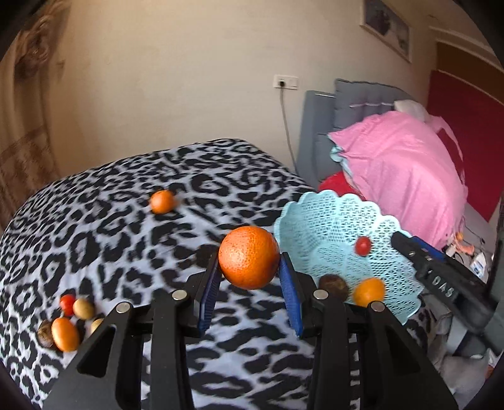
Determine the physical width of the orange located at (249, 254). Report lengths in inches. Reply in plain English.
The true width of the orange located at (249, 254) is 1.4 inches.
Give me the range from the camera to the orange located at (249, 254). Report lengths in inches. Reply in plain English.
In camera coordinates, the orange located at (249, 254) has a depth of 4.0 inches.
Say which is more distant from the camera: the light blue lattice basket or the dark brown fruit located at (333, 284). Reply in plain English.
Of the light blue lattice basket and the dark brown fruit located at (333, 284), the camera is farther from the light blue lattice basket.
